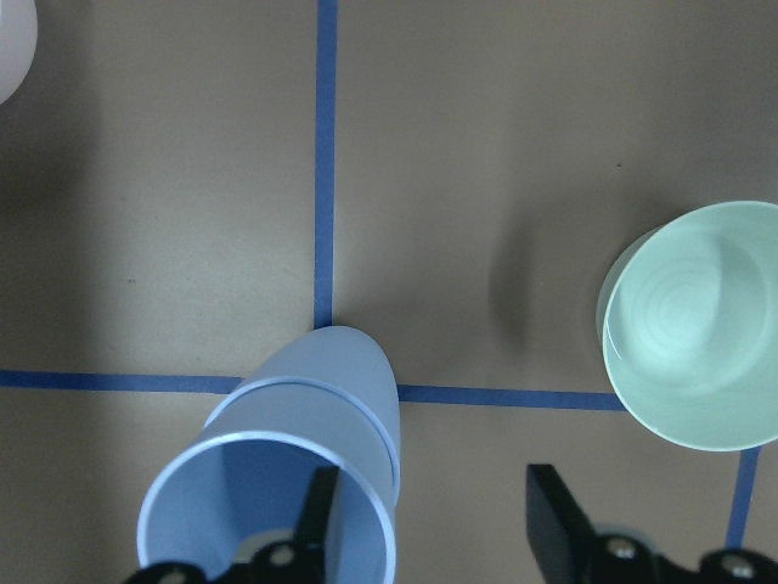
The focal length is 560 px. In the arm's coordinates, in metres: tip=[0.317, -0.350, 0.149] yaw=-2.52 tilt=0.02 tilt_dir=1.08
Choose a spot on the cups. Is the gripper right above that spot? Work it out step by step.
Cups: at (694, 321)
Spot straight below the gripper: (421, 367)
Gap right in the image ≈ 0.148 m
Gap up in the image ≈ 0.022 m
Image right, in the arm's axes = (cos(yaw), sin(yaw)) = (cos(-2.52), sin(-2.52)) = (-0.813, -0.582)
Image up, in the arm's axes = (-sin(yaw), cos(yaw)) = (0.582, -0.813)
Move = gap right × image right + gap up × image up = 0.148 × (-0.813, -0.582) + 0.022 × (0.582, -0.813) = (-0.108, -0.104) m
New position = tip + move = (0.317, -0.350) + (-0.108, -0.104) = (0.209, -0.454) m
Distance to move = √((-0.108)² + (-0.104)²) = 0.150 m
Lined up (within 0.02 m)? 0.150 ≥ 0.02, so no
